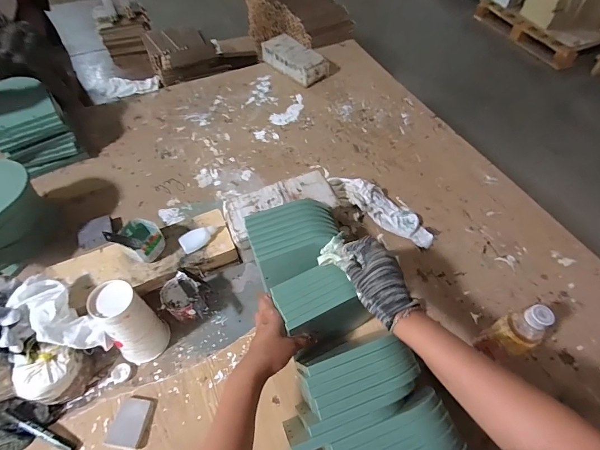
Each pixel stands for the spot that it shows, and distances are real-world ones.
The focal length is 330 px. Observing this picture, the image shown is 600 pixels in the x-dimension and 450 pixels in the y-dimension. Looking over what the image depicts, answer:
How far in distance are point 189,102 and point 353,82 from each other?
1.711ft

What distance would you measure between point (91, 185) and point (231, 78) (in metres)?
0.559

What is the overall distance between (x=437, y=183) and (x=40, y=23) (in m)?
1.186

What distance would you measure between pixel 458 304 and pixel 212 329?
48.1 centimetres

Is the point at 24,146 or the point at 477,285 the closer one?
the point at 477,285

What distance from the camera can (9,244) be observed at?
0.657 metres

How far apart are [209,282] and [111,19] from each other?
7.707ft

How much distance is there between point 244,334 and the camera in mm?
628

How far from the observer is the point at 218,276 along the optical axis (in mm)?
696

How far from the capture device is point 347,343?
0.616 meters

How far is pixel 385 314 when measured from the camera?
0.428 metres

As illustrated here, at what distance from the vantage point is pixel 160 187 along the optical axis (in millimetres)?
831

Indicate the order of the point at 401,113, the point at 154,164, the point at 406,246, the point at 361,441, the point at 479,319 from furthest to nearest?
the point at 401,113, the point at 154,164, the point at 406,246, the point at 479,319, the point at 361,441

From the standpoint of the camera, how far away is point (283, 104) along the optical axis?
1.020 metres

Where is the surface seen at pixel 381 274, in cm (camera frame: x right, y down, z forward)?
(11.2, 6.7, 45.1)

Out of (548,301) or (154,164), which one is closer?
(548,301)

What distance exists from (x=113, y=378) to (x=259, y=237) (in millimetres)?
355

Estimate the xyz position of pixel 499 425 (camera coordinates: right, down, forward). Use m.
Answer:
(0.208, 0.209, 0.345)

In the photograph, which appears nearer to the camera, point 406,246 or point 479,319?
point 479,319

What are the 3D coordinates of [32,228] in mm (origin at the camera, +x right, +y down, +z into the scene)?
(-570, 8, 707)

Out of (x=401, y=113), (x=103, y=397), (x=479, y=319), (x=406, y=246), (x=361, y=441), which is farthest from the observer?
(x=401, y=113)

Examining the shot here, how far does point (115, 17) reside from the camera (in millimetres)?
2185

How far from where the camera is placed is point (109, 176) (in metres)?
0.844
